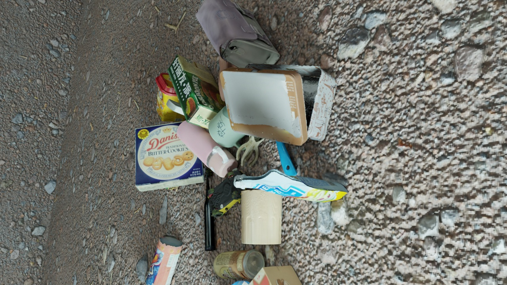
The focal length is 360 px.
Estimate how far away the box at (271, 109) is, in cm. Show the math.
Opposite edges: (220, 92), (335, 92)
True size ≈ 21.5 cm
Apparent size = 335 − 220 = 115 px
Depth = focal length × true size / apparent size = 360 × 21.5 / 115 = 67.3 cm
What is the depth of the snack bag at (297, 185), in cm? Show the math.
Opposite edges: (236, 175), (346, 194)
True size ≈ 18.6 cm
Apparent size = √((346 − 236)² + (194 − 175)²) = 112 px
Depth = focal length × true size / apparent size = 360 × 18.6 / 112 = 59.8 cm
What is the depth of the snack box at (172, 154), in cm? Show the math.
Opposite edges: (135, 162), (202, 163)
True size ≈ 18.6 cm
Apparent size = √((202 − 135)² + (163 − 162)²) = 67 px
Depth = focal length × true size / apparent size = 360 × 18.6 / 67 = 99.9 cm
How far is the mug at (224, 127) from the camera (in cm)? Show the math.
Opposite edges: (215, 115), (238, 147)
True size ≈ 9.4 cm
Apparent size = √((238 − 215)² + (147 − 115)²) = 39 px
Depth = focal length × true size / apparent size = 360 × 9.4 / 39 = 86.8 cm
